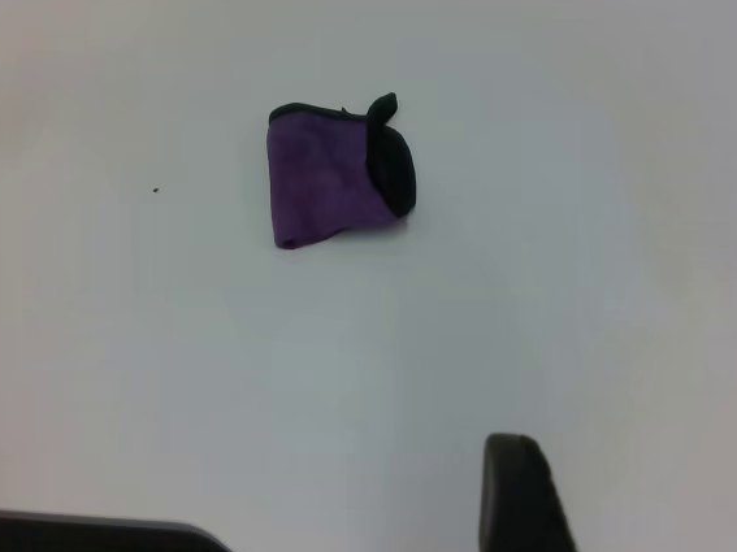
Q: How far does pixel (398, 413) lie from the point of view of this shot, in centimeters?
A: 50.3 centimeters.
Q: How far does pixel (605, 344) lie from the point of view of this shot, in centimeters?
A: 53.3 centimeters.
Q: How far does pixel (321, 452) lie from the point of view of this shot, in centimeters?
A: 48.9 centimeters.
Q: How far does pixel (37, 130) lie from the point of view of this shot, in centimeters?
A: 60.7 centimeters.
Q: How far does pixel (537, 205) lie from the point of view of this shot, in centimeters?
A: 58.7 centimeters.
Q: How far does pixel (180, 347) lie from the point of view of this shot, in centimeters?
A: 52.1 centimeters.
